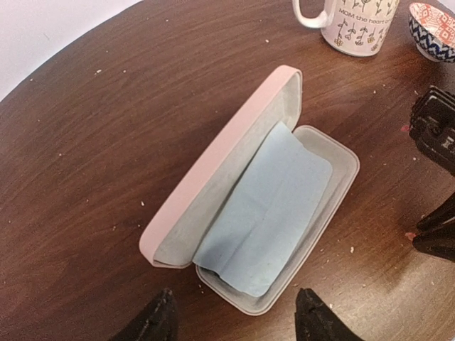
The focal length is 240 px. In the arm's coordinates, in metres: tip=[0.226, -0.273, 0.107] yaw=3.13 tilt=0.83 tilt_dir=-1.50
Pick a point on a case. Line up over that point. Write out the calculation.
Case: at (171, 238)
Spot straight below the gripper: (246, 289)
Offset right in the picture ≈ -0.038 m
Offset up in the picture ≈ 0.032 m
Picture right, in the arm's axes = (cos(yaw), sin(yaw)) = (cos(3.13), sin(3.13)) = (-1.000, 0.012)
Picture up, in the arm's axes = (-sin(yaw), cos(yaw)) = (-0.012, -1.000)
Move = offset right * picture right + offset up * picture up = -0.038 * (-1.000, 0.012) + 0.032 * (-0.012, -1.000) = (0.038, -0.032) m
Goal = tip + move = (0.226, -0.273) + (0.038, -0.032) = (0.264, -0.305) m
Distance to move = sqrt(0.038^2 + (-0.032)^2) = 0.050 m
Lined up before moving (within 0.02 m)? 0.050 >= 0.02, so no
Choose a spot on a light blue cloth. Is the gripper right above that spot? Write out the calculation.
Light blue cloth: at (250, 241)
Spot straight below the gripper: (246, 289)
Offset right in the picture ≈ 0.004 m
Offset up in the picture ≈ 0.038 m
Picture right, in the arm's axes = (cos(yaw), sin(yaw)) = (cos(3.13), sin(3.13)) = (-1.000, 0.012)
Picture up, in the arm's axes = (-sin(yaw), cos(yaw)) = (-0.012, -1.000)
Move = offset right * picture right + offset up * picture up = 0.004 * (-1.000, 0.012) + 0.038 * (-0.012, -1.000) = (-0.004, -0.038) m
Goal = tip + move = (0.226, -0.273) + (-0.004, -0.038) = (0.222, -0.311) m
Distance to move = sqrt((-0.004)^2 + (-0.038)^2) = 0.038 m
Lined up (within 0.02 m)? 0.038 >= 0.02, so no
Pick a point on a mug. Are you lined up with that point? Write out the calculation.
Mug: at (354, 26)
Spot straight below the gripper: (246, 289)
Offset right in the picture ≈ 0.133 m
Offset up in the picture ≈ 0.255 m
Picture right, in the arm's axes = (cos(yaw), sin(yaw)) = (cos(3.13), sin(3.13)) = (-1.000, 0.012)
Picture up, in the arm's axes = (-sin(yaw), cos(yaw)) = (-0.012, -1.000)
Move = offset right * picture right + offset up * picture up = 0.133 * (-1.000, 0.012) + 0.255 * (-0.012, -1.000) = (-0.136, -0.253) m
Goal = tip + move = (0.226, -0.273) + (-0.136, -0.253) = (0.090, -0.526) m
Distance to move = sqrt((-0.136)^2 + (-0.253)^2) = 0.287 m
Lined up (within 0.02 m)? 0.287 >= 0.02, so no
